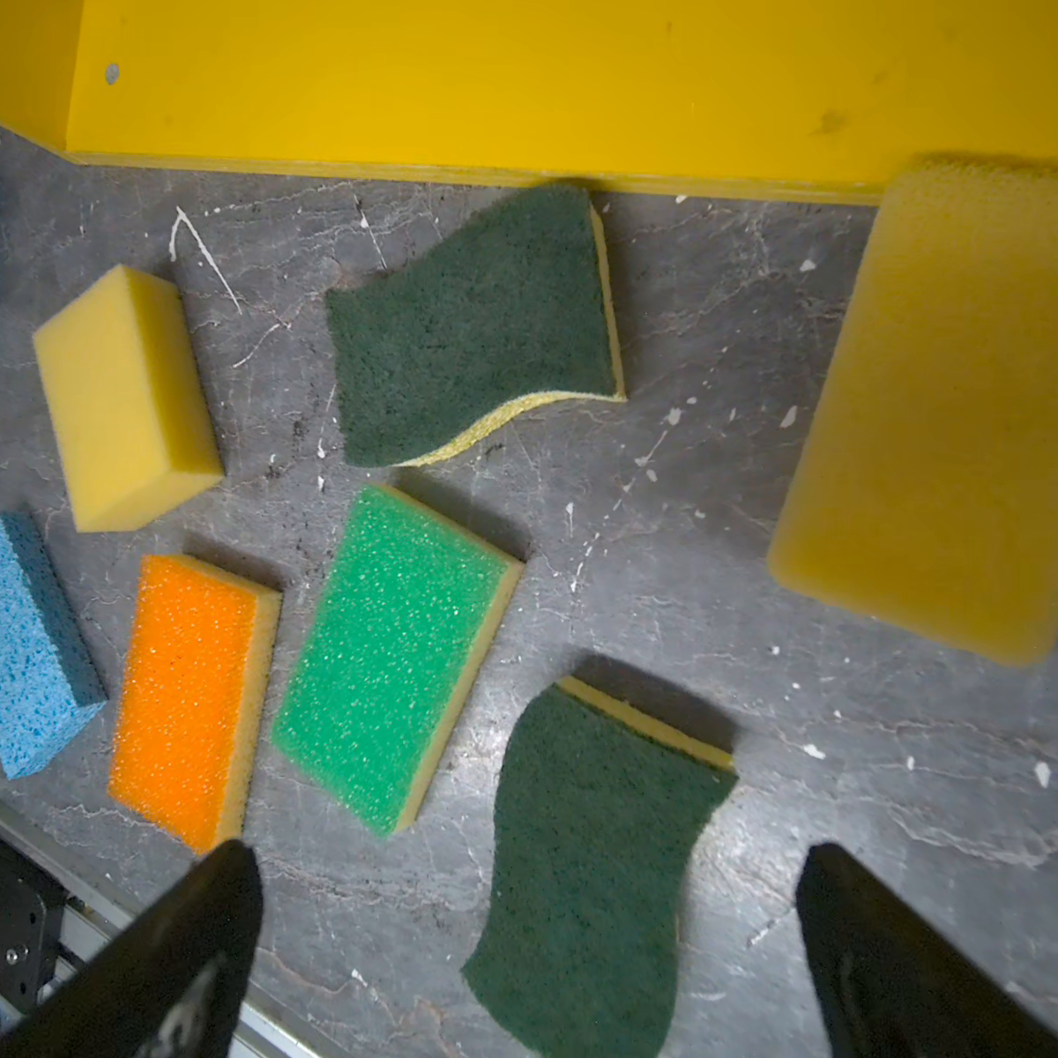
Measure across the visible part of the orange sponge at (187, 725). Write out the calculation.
Real size ≈ 11.8 cm
Edges: (170, 833), (214, 566)
Size in the image = √((214 − 170)² + (833 − 566)²) = 271 px
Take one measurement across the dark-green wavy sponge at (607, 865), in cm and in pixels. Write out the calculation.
Real size ≈ 6.5 cm
Edges: (495, 835), (685, 887)
Size in the image = √((685 − 495)² + (887 − 835)²) = 197 px
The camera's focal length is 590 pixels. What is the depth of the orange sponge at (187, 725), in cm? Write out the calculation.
Distance = focal length × real size ÷ size in the image = 590 × 11.8 ÷ 271 = 25.7 cm
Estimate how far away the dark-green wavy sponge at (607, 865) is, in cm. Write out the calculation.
Distance = focal length × real size ÷ size in the image = 590 × 6.5 ÷ 197 = 19.5 cm
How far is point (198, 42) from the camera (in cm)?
27.6
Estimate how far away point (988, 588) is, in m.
0.152
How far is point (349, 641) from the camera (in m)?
0.234
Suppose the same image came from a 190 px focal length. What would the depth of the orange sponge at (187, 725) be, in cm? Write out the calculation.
Distance = focal length × real size ÷ size in the image = 190 × 11.8 ÷ 271 = 8.3 cm
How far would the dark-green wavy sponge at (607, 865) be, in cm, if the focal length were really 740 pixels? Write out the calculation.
Distance = focal length × real size ÷ size in the image = 740 × 6.5 ÷ 197 = 24.4 cm
